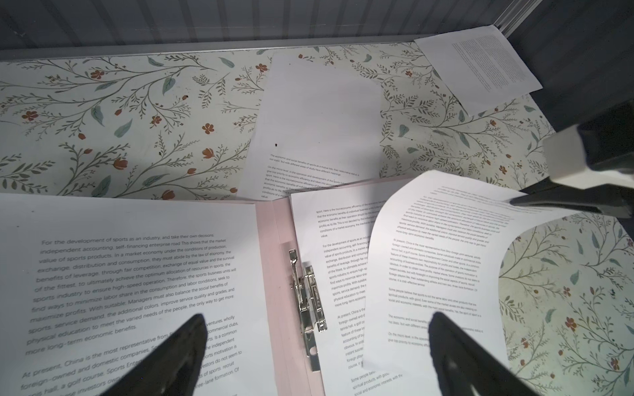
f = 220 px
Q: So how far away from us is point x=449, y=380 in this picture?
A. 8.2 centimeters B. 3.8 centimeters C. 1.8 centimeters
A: A.
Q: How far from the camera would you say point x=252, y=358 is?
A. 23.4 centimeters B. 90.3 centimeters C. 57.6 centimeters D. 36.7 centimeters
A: A.
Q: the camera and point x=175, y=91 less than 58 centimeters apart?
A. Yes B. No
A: A.
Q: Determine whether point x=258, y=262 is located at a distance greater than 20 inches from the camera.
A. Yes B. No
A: B.
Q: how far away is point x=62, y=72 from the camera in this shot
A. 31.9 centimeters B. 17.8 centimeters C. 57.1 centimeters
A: A.
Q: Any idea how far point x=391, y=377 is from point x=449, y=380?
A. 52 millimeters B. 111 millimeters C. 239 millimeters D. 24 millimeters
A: C.
